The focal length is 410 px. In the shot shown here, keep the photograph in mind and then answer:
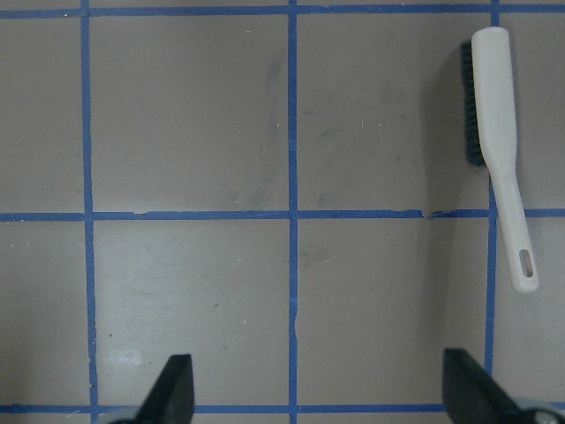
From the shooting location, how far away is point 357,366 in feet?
1.636

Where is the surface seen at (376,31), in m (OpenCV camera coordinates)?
(0.108, -0.211, 0.474)

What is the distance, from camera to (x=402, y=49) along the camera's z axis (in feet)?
1.561

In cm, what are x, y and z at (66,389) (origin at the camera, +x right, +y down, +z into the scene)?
(-26.6, 21.5, 50.0)

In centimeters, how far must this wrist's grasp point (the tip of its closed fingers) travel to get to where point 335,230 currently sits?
33.5

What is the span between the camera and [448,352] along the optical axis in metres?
0.144

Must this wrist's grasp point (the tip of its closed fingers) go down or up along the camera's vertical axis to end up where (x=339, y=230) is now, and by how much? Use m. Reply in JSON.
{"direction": "up", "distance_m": 0.037}

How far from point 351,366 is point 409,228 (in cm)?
18.1

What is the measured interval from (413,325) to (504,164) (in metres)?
0.212

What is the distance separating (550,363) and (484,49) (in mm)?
381

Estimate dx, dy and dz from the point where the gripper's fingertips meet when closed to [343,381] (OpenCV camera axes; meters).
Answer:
(0.061, 0.147, 0.339)

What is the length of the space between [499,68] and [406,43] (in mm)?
105

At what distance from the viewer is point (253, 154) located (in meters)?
0.484

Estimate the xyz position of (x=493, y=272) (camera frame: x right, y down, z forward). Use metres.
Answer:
(0.253, 0.071, 0.492)

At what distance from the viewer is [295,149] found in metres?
0.484

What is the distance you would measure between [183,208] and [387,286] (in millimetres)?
262

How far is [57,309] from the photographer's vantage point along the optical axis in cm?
49.5

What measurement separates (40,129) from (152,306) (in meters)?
0.248

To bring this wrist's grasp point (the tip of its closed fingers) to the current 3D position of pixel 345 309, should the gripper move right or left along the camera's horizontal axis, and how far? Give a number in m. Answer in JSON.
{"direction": "right", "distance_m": 0.063}

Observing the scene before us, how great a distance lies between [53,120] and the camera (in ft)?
1.579

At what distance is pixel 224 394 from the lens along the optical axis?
501 millimetres

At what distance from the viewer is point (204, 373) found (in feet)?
1.638
